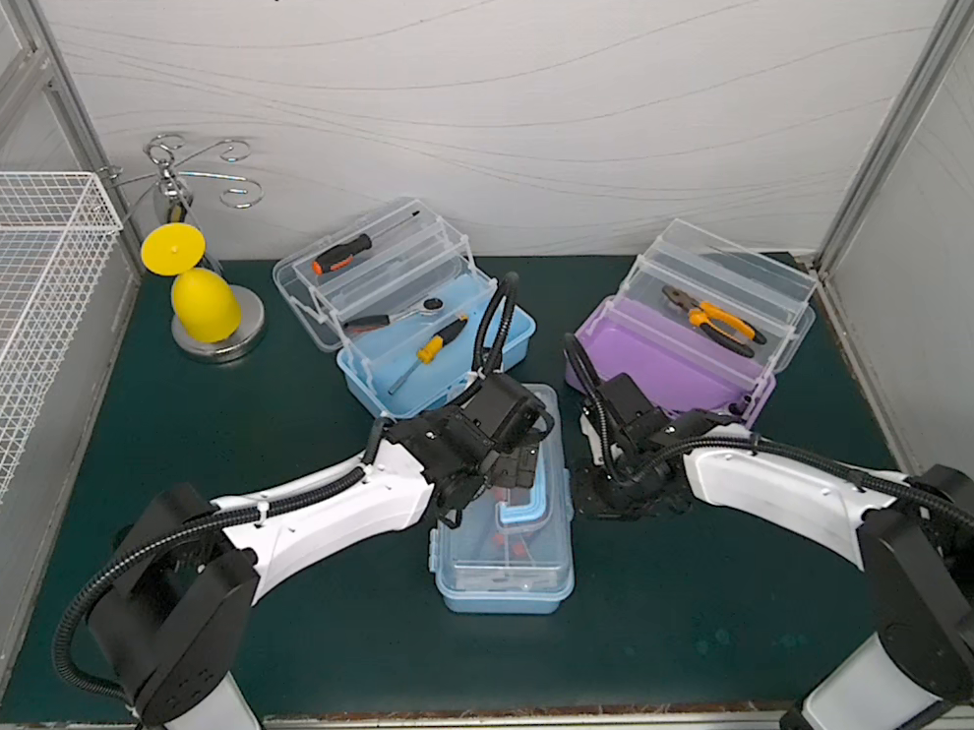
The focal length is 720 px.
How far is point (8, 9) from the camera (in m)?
0.889
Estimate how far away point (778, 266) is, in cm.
107.6
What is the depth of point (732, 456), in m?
0.614
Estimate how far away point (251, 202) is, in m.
0.916
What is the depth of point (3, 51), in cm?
88.9
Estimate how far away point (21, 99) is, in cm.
87.0
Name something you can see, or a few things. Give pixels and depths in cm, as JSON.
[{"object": "yellow handled screwdriver", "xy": [429, 351], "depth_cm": 109.1}, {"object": "orange black screwdriver in lid", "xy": [338, 258], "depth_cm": 103.0}, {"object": "wire hook rack", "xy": [167, 178], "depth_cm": 91.7}, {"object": "orange black pliers", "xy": [723, 327], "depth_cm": 106.6}, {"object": "yellow cone on metal stand", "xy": [213, 319], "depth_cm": 97.1}]
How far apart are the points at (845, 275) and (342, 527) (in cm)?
108.2
